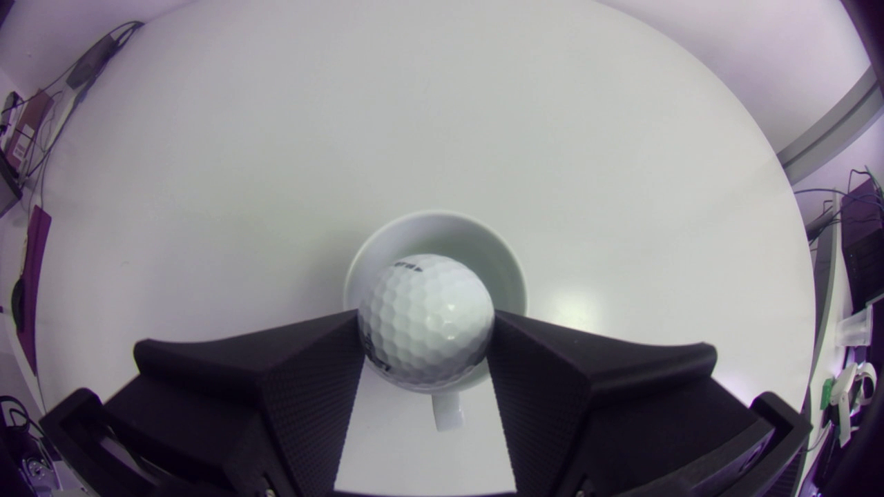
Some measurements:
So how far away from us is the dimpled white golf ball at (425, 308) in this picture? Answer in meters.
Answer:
0.112 meters
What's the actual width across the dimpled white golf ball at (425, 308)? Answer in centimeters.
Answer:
5.2 centimeters
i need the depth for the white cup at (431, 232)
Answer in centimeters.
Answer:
15.1 centimeters
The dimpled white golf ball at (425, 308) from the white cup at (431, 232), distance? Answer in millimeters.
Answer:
48 millimeters
